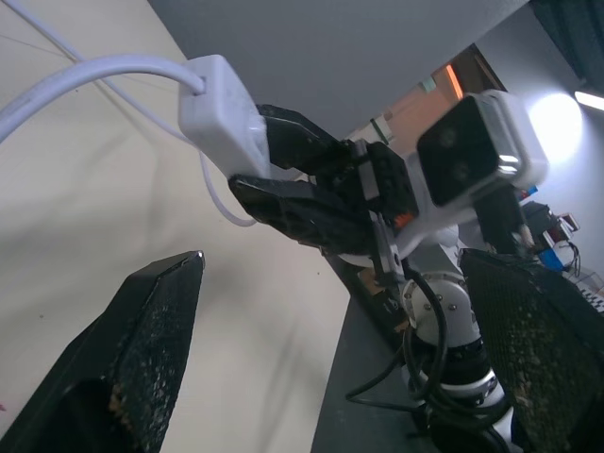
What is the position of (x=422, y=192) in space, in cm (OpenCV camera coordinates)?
(5.7, -1.7, 17.6)

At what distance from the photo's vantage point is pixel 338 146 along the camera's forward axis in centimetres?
19.1

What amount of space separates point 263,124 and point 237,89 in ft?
0.07

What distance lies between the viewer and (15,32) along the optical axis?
0.29 meters

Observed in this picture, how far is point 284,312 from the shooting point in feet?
1.31

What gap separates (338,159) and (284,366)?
0.735 feet

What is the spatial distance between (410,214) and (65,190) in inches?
8.54

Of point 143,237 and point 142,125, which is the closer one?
point 143,237

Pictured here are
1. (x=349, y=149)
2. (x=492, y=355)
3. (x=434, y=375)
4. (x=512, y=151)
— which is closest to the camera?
(x=492, y=355)

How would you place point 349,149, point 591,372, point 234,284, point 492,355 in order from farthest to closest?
point 234,284 → point 349,149 → point 492,355 → point 591,372

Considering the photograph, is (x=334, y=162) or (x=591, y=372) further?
(x=334, y=162)

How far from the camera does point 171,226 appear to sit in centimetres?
31.7

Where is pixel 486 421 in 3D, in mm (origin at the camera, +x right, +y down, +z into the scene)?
(125, 132, 249)

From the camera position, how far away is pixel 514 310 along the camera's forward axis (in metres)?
0.08

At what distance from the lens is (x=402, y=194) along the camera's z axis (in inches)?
7.05

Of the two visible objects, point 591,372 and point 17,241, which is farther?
point 17,241

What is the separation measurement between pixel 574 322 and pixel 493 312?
0.02 m

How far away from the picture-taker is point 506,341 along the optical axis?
0.263 ft

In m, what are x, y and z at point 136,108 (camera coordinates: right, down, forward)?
(-0.171, -0.124, 0.381)

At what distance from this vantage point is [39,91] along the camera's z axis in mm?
84

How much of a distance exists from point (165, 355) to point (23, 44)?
0.34 metres

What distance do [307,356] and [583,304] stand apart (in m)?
0.35

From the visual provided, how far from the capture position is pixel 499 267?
83mm
